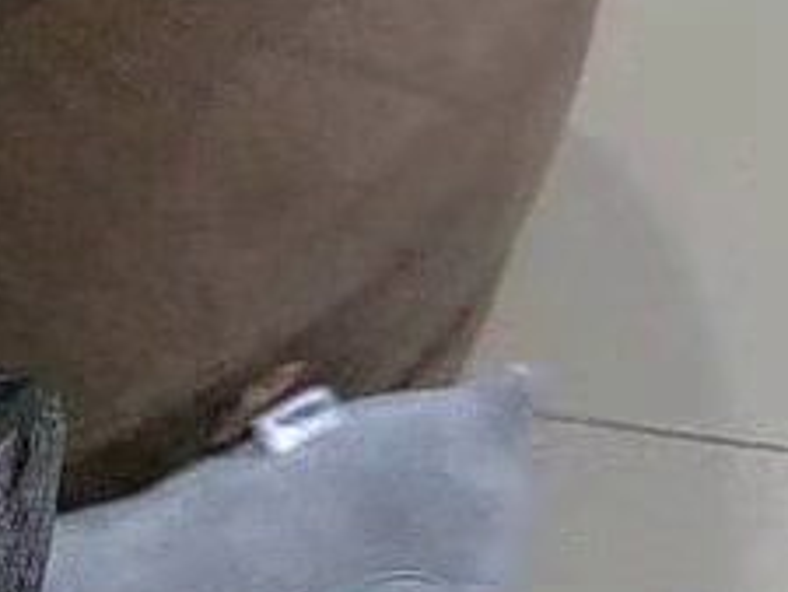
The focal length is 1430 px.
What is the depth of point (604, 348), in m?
0.94
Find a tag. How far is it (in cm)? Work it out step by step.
Pixel: (299, 418)
Opposite edges: (258, 444), (333, 399)
Apparent size = sqrt((333 - 258)^2 + (444 - 399)^2) = 87 px
Real size ≈ 3.2 cm
Depth = focal length * real size / apparent size = 1430 * 3.2 / 87 = 52.6 cm
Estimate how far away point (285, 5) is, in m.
0.57
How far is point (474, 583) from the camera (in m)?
0.54
